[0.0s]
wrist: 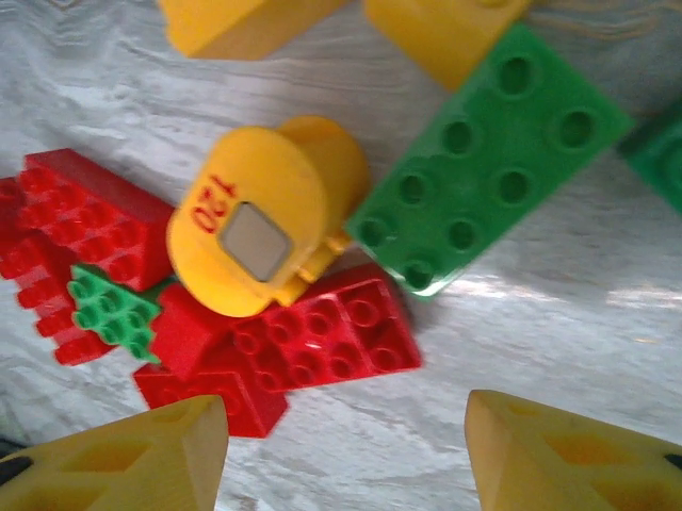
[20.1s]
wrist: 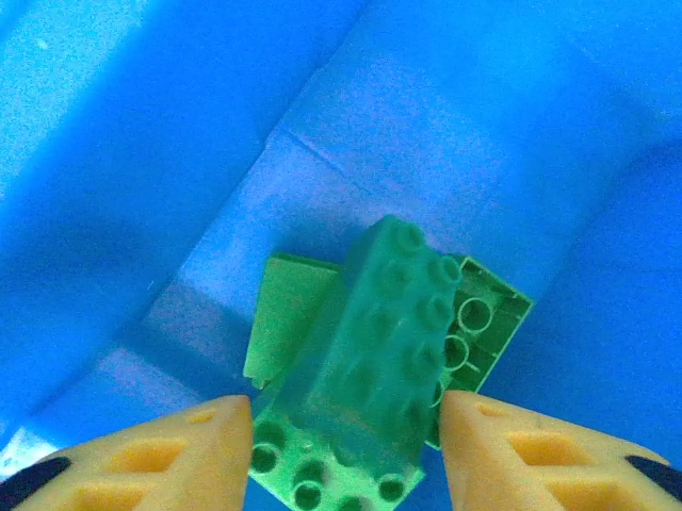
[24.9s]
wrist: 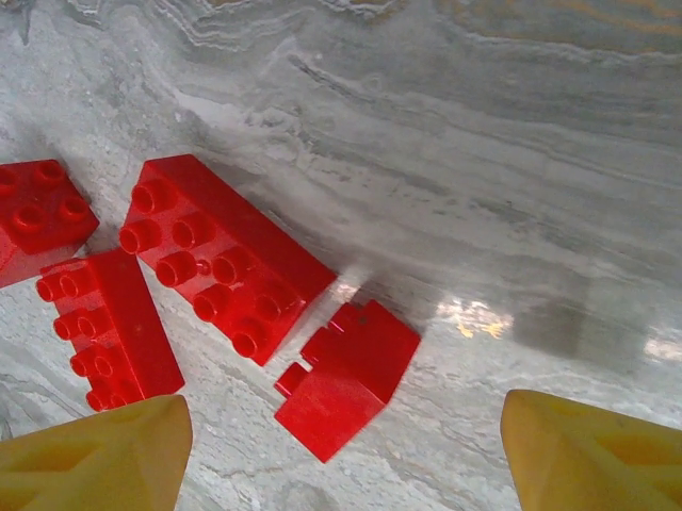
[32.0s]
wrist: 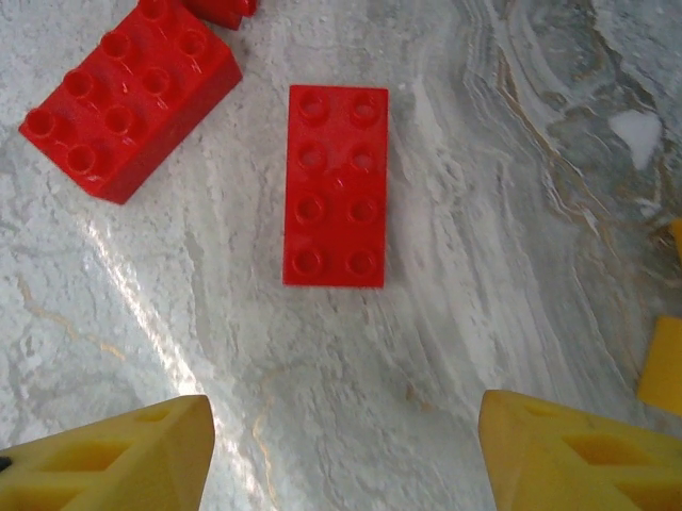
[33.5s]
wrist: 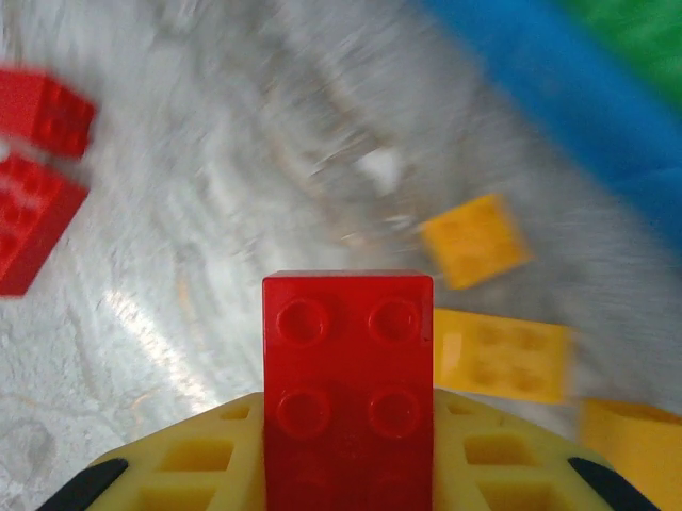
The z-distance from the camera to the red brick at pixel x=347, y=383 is 0.075 m.
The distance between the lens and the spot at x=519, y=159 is 0.191 m.
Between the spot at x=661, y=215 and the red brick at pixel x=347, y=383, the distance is 0.145 m.
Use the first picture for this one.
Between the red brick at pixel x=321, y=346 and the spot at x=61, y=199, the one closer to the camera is the red brick at pixel x=321, y=346.
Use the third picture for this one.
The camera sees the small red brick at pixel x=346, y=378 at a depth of 0.099 m.
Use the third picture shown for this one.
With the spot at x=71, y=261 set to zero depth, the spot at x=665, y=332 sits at -0.055 m.
